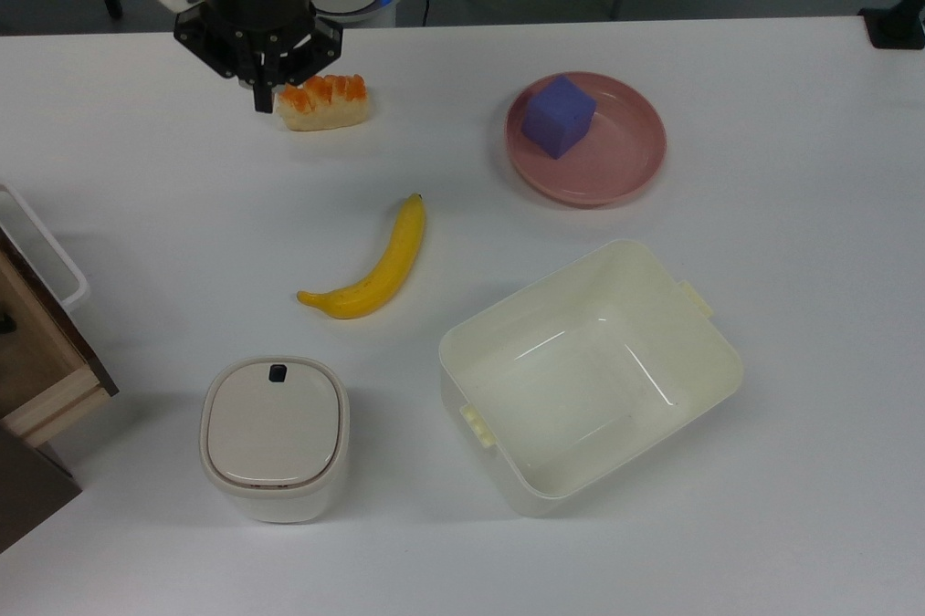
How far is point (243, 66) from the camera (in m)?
0.632
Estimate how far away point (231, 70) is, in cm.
64.5
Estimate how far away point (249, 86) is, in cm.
67.1
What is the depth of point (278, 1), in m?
0.546
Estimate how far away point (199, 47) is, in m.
0.622
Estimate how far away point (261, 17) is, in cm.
55.6
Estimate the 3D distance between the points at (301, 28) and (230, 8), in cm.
6.5
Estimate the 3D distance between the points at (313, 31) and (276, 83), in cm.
6.4
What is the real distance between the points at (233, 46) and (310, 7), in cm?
6.4
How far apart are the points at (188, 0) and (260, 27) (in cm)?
7.8
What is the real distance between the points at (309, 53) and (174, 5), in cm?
15.9
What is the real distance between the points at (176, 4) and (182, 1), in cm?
0.4
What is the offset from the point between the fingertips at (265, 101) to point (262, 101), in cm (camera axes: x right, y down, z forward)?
-0.1, 0.3, -1.0
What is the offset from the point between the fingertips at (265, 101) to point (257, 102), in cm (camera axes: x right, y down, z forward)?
-0.3, 0.5, -1.6
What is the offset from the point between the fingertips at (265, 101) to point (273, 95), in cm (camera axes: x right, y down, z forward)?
1.0, 0.0, -2.0
